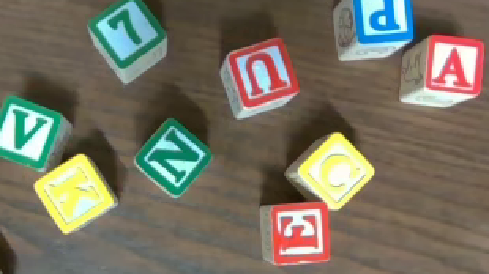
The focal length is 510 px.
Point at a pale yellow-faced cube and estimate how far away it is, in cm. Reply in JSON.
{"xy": [73, 191], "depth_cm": 25.4}
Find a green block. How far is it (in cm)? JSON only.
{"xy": [175, 155], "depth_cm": 25.6}
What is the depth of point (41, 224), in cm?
28.4
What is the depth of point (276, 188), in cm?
28.8
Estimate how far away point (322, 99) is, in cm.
28.9
